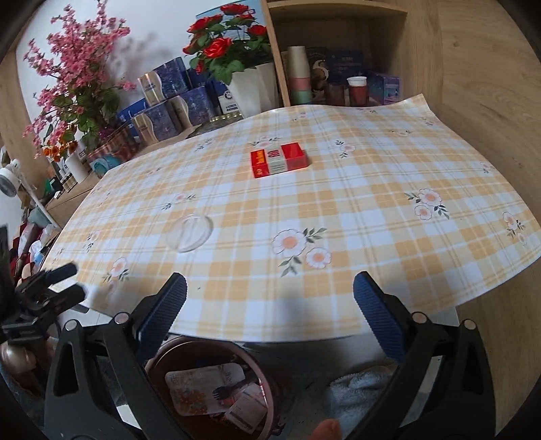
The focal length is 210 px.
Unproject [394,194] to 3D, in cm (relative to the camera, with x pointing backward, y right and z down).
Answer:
(-25.1, 17.1, -3.1)

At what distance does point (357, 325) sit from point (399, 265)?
0.078 metres

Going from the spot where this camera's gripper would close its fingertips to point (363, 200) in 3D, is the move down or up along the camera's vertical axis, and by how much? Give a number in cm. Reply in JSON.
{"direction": "up", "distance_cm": 5.8}

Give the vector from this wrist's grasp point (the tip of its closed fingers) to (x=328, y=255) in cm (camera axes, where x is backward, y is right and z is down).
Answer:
(-8.3, 6.0, 0.4)

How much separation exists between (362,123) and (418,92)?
292 mm

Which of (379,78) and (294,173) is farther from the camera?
(379,78)

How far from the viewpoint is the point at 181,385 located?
29.0 centimetres

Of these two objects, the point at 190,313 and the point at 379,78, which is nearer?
the point at 190,313

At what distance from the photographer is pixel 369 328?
0.147m

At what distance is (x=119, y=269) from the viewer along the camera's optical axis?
0.257 metres

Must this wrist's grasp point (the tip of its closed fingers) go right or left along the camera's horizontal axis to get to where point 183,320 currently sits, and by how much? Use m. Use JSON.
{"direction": "left", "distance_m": 0.094}

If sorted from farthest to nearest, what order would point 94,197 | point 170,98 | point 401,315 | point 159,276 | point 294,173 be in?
1. point 170,98
2. point 94,197
3. point 294,173
4. point 159,276
5. point 401,315

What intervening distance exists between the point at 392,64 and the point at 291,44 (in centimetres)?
41.1

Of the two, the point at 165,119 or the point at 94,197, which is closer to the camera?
the point at 94,197

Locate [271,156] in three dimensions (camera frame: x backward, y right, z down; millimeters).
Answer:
(-337, 0, -100)

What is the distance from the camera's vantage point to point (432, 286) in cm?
15.4

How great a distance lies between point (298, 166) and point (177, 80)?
705 mm

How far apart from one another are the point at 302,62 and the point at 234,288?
2.014ft

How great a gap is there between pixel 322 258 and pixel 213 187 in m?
0.229

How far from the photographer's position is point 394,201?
243mm

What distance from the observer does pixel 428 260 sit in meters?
0.174

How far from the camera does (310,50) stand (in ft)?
1.872

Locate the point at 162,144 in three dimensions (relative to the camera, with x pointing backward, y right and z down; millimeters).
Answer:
(-764, -460, -311)

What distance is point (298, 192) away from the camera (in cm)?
29.5

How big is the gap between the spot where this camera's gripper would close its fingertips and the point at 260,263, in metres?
0.095

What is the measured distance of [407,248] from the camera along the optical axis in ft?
0.632

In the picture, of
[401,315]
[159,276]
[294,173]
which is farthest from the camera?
[294,173]
